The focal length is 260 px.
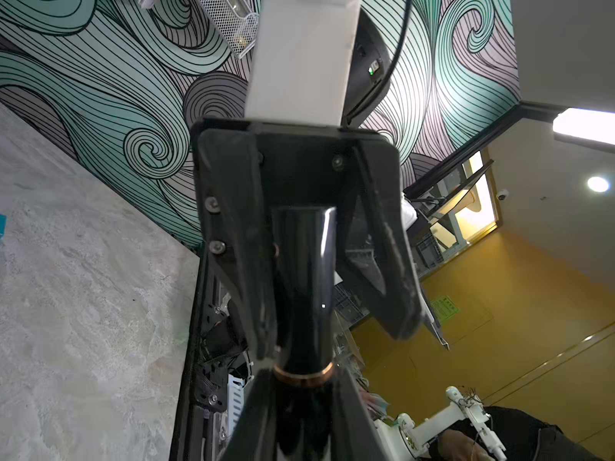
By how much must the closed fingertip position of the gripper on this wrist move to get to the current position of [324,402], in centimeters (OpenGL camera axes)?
(0.6, 0.7, 2.2)

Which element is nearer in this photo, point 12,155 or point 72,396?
point 72,396

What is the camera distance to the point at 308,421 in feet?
0.230

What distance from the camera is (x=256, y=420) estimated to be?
62 millimetres

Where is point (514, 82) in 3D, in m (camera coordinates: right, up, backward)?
(0.579, 0.387, -0.740)

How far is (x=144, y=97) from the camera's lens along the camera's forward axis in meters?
0.531

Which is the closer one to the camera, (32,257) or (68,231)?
(32,257)

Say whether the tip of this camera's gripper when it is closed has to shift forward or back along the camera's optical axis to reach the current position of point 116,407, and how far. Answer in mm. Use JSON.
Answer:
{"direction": "forward", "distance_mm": 209}

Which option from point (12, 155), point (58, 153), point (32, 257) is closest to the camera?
point (32, 257)

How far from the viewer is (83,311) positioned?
337 millimetres

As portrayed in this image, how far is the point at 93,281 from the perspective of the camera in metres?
0.374

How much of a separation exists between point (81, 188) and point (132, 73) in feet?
0.762

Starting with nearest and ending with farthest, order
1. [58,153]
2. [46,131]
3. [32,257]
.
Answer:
[32,257] < [58,153] < [46,131]

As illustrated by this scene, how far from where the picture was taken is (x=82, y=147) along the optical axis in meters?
0.542

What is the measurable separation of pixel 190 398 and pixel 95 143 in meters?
0.522

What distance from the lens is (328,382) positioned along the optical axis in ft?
0.242

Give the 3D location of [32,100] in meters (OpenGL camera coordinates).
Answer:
(-0.526, 0.233, -0.487)

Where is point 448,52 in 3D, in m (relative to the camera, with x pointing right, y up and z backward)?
(0.350, 0.414, -0.654)

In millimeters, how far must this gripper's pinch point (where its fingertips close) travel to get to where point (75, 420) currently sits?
327

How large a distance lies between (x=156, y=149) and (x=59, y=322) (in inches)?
15.52

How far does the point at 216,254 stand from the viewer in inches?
4.11

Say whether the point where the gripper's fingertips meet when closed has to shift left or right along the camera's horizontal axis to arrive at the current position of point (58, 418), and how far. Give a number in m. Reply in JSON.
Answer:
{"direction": "left", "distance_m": 0.252}

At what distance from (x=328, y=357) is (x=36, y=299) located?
0.400m

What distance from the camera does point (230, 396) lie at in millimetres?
459

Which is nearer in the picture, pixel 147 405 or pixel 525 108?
pixel 147 405

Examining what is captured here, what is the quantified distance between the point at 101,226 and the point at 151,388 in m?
0.273

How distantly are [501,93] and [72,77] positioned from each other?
1033mm
